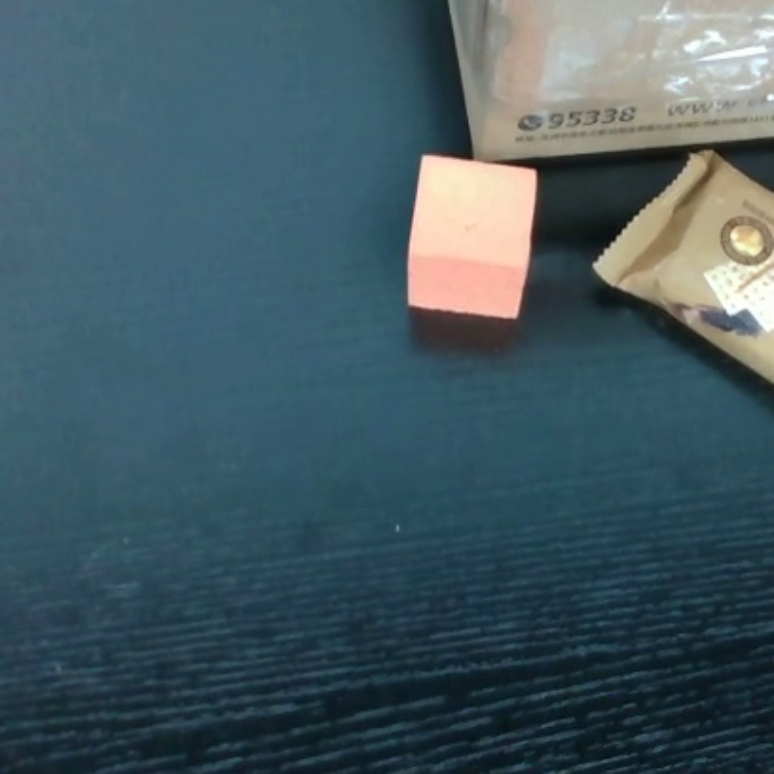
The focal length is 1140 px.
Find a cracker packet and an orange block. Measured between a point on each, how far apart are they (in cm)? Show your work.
Cracker packet: at (757, 277), depth ≈ 36.5 cm
Orange block: at (471, 226), depth ≈ 33.9 cm
Difference in the image plane ≈ 9.0 cm
Depth difference = 36.5 - 33.9 = 2.6 cm
Straight-line distance = sqrt(difference in the image plane^2 + depth difference^2) = sqrt(9.0^2 + 2.6^2) = 9.4 cm
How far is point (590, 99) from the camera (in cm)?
35.5
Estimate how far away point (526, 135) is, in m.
0.37
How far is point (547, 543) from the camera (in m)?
0.34
